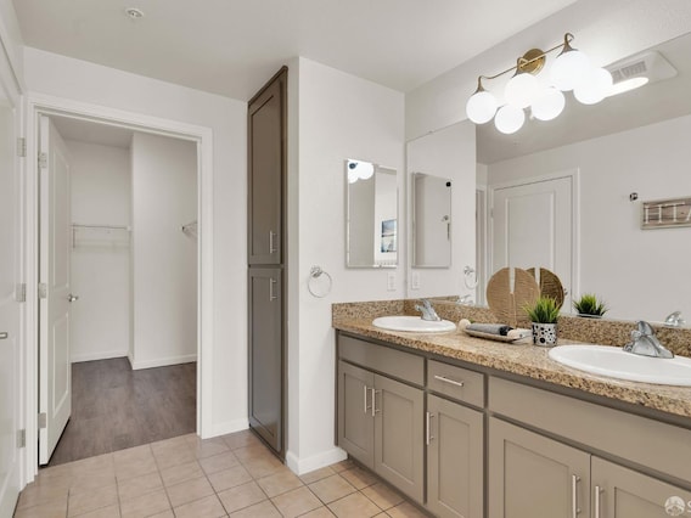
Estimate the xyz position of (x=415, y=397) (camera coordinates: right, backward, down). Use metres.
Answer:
(0.32, -1.83, 0.64)

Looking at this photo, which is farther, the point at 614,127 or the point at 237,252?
the point at 237,252

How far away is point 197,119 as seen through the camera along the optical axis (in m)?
2.75

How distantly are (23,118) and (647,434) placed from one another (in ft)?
9.89

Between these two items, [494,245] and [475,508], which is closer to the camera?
[475,508]

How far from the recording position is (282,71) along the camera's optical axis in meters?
2.41

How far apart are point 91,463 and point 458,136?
2.92m

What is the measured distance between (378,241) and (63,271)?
223 centimetres

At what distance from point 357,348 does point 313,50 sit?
1673 millimetres

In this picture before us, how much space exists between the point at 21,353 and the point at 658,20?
130 inches

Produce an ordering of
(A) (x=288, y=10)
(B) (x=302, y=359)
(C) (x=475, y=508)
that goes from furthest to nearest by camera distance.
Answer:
(B) (x=302, y=359) > (A) (x=288, y=10) > (C) (x=475, y=508)

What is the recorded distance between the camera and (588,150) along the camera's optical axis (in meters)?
1.74

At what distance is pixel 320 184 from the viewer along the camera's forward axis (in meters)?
2.35

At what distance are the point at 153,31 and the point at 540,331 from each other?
236cm

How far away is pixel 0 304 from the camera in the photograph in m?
1.67

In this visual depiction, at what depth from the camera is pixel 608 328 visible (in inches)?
64.5

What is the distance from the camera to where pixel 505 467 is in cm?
142

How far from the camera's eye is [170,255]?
4773mm

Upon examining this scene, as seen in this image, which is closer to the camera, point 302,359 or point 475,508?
point 475,508

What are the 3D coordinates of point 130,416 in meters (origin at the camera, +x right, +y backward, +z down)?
(-1.67, -3.15, 1.22)

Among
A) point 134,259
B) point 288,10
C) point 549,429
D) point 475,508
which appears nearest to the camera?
point 549,429

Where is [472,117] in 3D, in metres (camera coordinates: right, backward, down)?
(0.68, -2.10, -0.75)

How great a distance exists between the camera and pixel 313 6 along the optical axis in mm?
1839
